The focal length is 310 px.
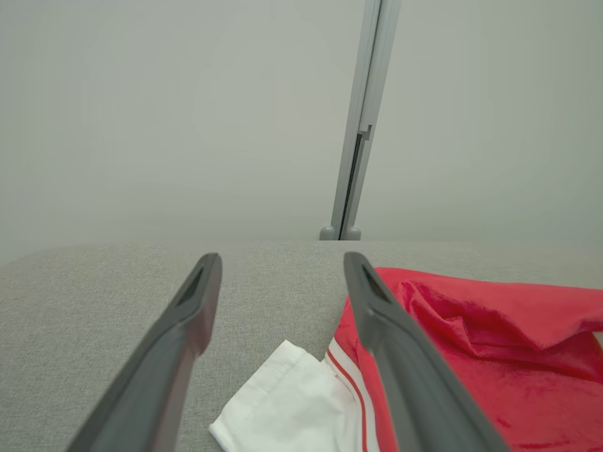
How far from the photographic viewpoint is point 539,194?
0.877m

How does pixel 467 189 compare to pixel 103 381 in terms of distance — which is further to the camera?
pixel 467 189

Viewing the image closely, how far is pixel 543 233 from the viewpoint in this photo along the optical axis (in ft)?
3.091

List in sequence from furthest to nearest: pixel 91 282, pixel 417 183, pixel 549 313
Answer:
pixel 417 183
pixel 91 282
pixel 549 313

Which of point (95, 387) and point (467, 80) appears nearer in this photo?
point (95, 387)

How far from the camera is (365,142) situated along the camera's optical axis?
2.461 feet

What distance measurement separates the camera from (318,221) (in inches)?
32.66

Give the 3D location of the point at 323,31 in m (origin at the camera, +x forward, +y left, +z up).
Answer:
(0.634, -0.042, 0.393)

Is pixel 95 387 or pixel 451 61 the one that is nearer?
pixel 95 387

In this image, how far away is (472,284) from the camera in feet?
0.954

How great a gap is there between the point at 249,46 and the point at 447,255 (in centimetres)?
54.3

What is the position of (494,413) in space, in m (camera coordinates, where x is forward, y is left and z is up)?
(0.225, -0.145, -0.141)

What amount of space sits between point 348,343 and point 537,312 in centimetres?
15.6

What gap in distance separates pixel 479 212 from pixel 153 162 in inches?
33.92

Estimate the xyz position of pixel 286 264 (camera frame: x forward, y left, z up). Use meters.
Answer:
(0.412, 0.022, -0.052)

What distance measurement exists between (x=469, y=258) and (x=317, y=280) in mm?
256

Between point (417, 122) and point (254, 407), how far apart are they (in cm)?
71.7

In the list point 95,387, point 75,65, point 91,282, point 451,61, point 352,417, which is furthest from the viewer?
point 451,61

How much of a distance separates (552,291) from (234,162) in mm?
626

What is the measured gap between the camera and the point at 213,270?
0.311 feet

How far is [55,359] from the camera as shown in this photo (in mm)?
245

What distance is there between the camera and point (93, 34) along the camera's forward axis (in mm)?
574

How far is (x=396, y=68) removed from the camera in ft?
2.236
